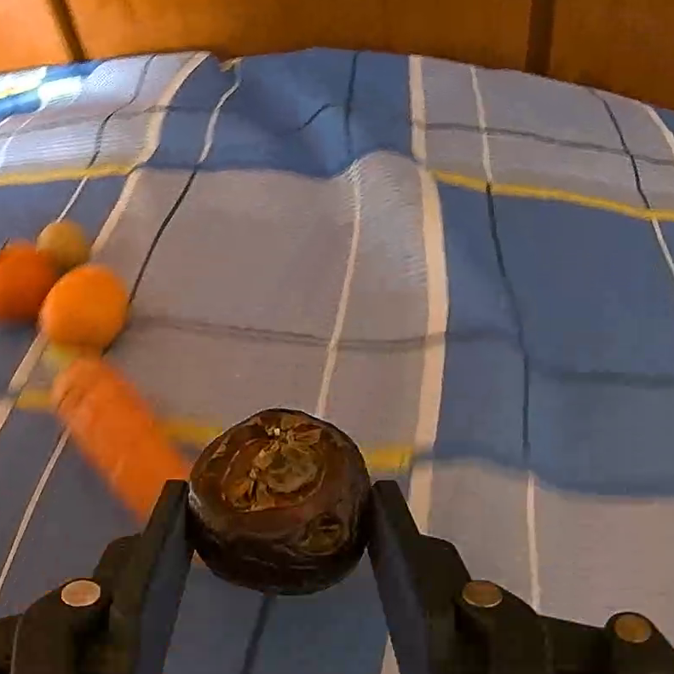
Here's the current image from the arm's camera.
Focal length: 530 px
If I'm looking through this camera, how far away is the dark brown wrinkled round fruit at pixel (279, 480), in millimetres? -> 106 millimetres or so.
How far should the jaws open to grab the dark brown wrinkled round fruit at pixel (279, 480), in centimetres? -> Approximately 3.8 centimetres.
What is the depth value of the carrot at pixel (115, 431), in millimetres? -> Depth: 165 millimetres.
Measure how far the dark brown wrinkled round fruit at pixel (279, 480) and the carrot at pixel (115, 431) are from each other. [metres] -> That's roughly 0.080 metres.
